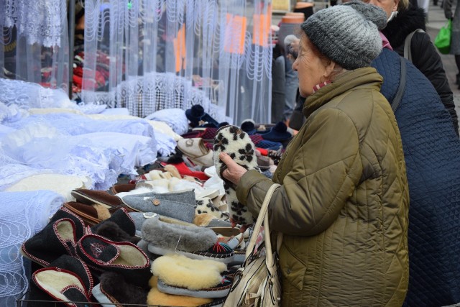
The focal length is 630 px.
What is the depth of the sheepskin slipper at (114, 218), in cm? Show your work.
Opposite edges: (91, 227), (136, 230)
True span across the view ≈ 20.6 cm
Apparent span = √((136 − 91)² + (230 − 227)²) = 45 px
Distance = focal length × true span / apparent span = 630 × 20.6 / 45 = 288.4 cm
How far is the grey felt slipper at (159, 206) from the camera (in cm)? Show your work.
Opposite edges: (124, 203), (196, 199)
True span across the view ≈ 38.3 cm
Apparent span = √((196 − 124)² + (203 − 199)²) = 72 px
Distance = focal length × true span / apparent span = 630 × 38.3 / 72 = 335.1 cm
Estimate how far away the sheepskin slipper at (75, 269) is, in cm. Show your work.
Opposite edges: (50, 263), (90, 292)
True span across the view ≈ 20.1 cm
Apparent span = √((90 − 50)² + (292 − 263)²) = 49 px
Distance = focal length × true span / apparent span = 630 × 20.1 / 49 = 258.4 cm
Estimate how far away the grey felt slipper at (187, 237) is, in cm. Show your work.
Opposite edges: (141, 238), (232, 249)
True span across the view ≈ 39.0 cm
Apparent span = √((232 − 141)² + (249 − 238)²) = 92 px
Distance = focal length × true span / apparent span = 630 × 39.0 / 92 = 267.1 cm
